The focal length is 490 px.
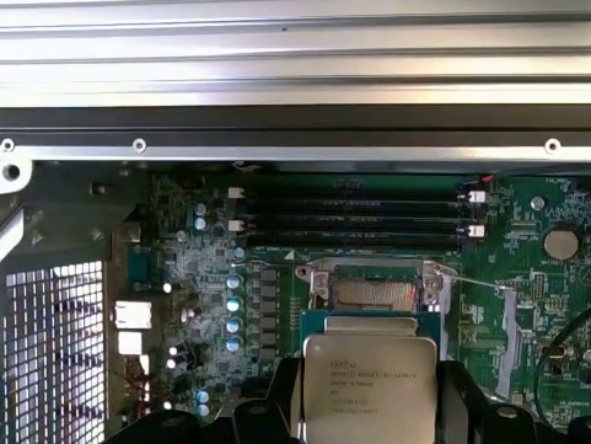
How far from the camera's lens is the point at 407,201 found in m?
0.302

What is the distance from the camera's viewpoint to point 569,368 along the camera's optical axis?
0.936 feet

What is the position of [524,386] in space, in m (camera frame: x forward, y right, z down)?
(0.290, 0.145, 0.104)

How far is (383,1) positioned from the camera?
32.9cm

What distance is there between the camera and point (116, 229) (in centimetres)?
31.1

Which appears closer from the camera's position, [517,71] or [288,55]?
[517,71]

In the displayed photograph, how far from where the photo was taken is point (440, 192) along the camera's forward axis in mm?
299

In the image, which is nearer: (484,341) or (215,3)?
(484,341)

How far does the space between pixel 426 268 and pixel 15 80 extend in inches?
12.82

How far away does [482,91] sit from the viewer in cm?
31.6

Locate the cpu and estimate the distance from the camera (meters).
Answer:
[369,392], 0.135 meters

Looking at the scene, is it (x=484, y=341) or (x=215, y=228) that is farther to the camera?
(x=215, y=228)

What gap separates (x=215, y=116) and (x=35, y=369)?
0.155 meters

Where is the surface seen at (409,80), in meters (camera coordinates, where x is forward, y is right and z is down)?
(0.325, 0.077, -0.095)

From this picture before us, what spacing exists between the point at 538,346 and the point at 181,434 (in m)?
0.260

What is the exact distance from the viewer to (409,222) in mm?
301

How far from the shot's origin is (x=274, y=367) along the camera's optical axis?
319 millimetres

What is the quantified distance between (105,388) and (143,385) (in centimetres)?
2.6

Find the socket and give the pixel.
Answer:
(371, 288)
